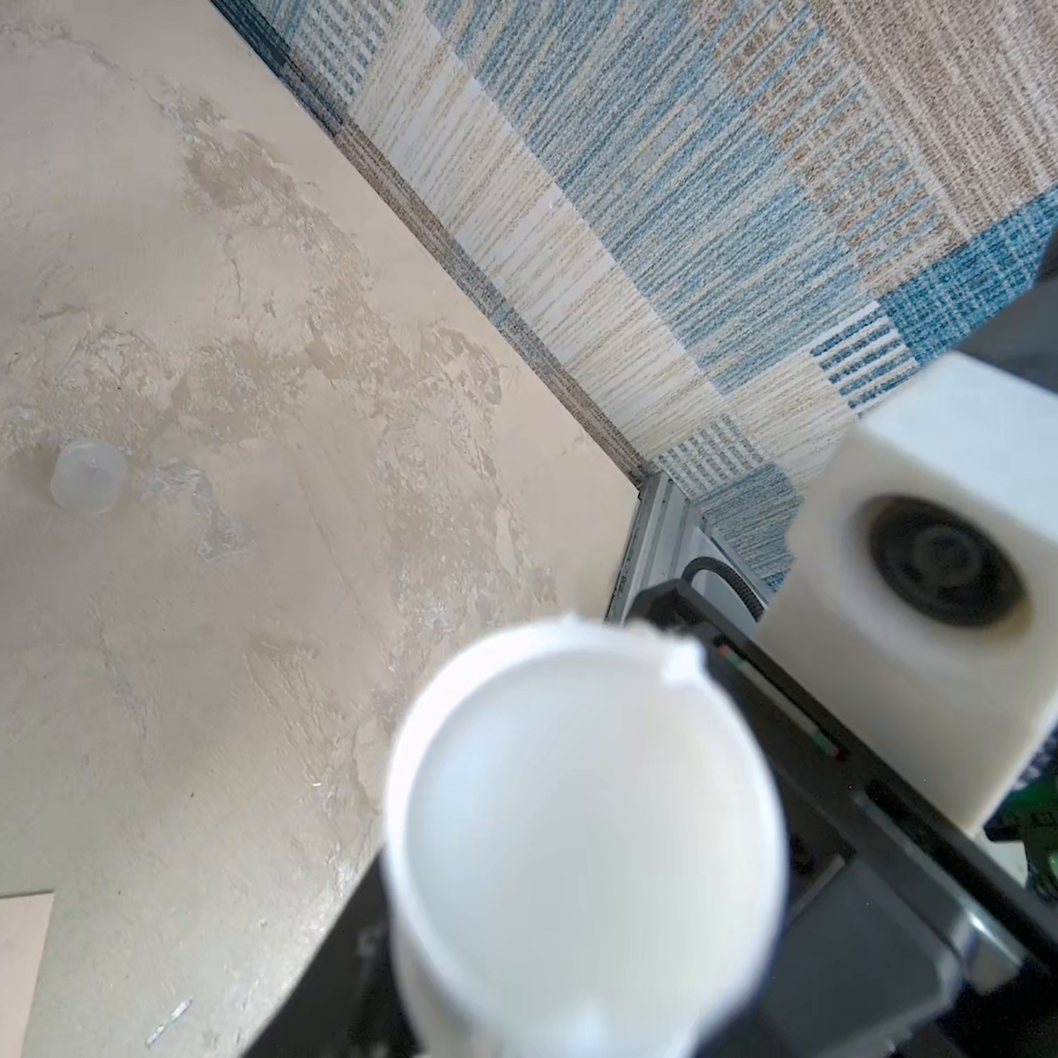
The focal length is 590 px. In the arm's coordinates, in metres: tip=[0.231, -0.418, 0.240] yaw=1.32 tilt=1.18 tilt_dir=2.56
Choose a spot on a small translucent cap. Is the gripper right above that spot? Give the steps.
Small translucent cap: pixel (85, 477)
Spot straight below the gripper: (169, 910)
Error right in the picture ≈ -0.087 m
Error up in the picture ≈ 0.161 m
Picture right, in the arm's axes = (cos(yaw), sin(yaw)) = (cos(1.32), sin(1.32)) = (0.248, 0.969)
Picture up, in the arm's axes = (-sin(yaw), cos(yaw)) = (-0.969, 0.248)
Move = error right × picture right + error up × picture up = -0.087 × (0.248, 0.969) + 0.161 × (-0.969, 0.248) = (-0.178, -0.044) m
New position = tip + move = (0.231, -0.418) + (-0.178, -0.044) = (0.053, -0.462) m
Distance to move = √((-0.178)² + (-0.044)²) = 0.183 m
Lined up (within 0.02 m)? 0.183 ≥ 0.02, so no
